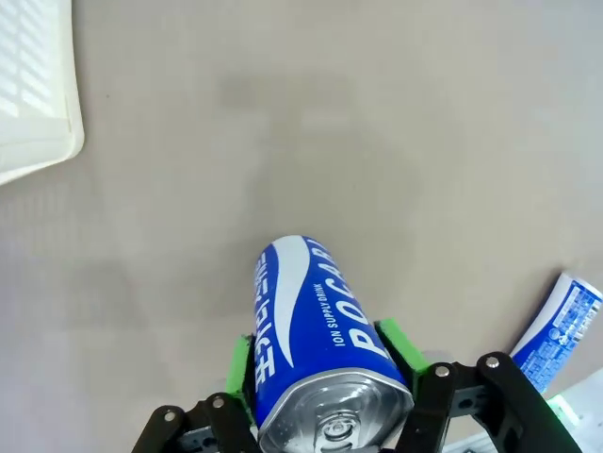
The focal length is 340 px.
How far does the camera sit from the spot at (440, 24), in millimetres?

About 183 millimetres

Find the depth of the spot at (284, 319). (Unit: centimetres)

About 12.1 centimetres

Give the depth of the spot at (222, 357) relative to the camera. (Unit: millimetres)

About 239 millimetres

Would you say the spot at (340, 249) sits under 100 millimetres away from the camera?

No

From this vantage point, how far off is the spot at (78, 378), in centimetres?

About 23.4 centimetres

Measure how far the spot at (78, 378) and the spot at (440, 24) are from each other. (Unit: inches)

About 15.5 inches

